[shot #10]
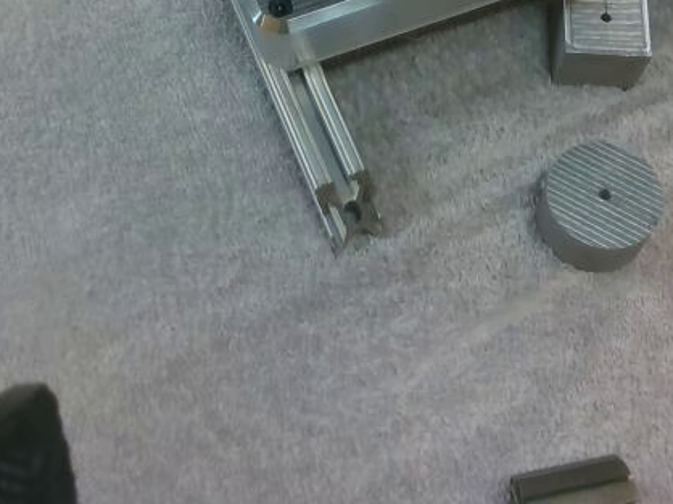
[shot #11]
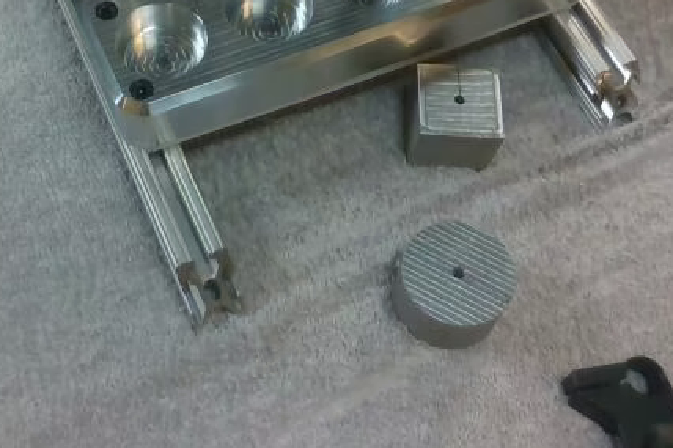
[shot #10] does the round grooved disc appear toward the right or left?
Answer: right
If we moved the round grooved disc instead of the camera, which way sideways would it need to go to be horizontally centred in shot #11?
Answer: left
